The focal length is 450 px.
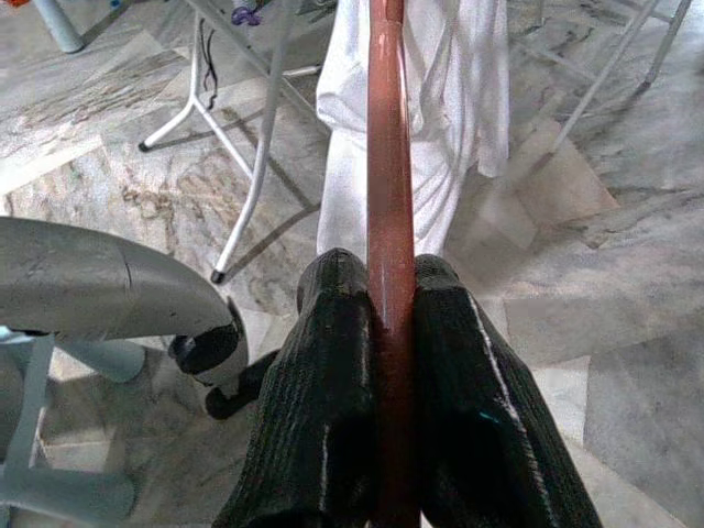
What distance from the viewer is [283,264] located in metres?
1.005

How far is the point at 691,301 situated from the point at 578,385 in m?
0.290

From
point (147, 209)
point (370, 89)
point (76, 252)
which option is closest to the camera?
point (370, 89)

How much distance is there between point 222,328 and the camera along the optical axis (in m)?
0.536

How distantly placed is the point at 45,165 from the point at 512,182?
1265 mm

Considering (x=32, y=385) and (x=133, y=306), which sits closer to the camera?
(x=133, y=306)

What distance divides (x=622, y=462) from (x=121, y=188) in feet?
4.133

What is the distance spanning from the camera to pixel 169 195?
1.137m

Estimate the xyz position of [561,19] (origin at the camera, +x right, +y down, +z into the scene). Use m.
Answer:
(0.627, -0.716, 1.319)

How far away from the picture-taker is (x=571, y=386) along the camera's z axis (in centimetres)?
80.7

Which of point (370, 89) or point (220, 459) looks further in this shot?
point (220, 459)

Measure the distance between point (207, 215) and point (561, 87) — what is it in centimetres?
98.5

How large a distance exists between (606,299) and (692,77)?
28.57 inches

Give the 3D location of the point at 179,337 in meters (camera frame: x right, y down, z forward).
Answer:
(-0.199, 0.090, 0.514)

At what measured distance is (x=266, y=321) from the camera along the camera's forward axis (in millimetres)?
940

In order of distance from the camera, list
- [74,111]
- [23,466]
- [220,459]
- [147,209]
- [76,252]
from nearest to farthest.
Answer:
[76,252]
[23,466]
[220,459]
[147,209]
[74,111]

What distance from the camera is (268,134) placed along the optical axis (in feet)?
2.966

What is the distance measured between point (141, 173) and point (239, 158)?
0.333m

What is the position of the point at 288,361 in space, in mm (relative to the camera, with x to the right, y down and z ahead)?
(-9, 14, 62)

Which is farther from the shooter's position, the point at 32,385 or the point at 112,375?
the point at 112,375

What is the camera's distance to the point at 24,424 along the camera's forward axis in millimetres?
619

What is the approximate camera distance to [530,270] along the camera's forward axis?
0.928 metres

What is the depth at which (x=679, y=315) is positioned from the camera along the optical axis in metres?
0.847
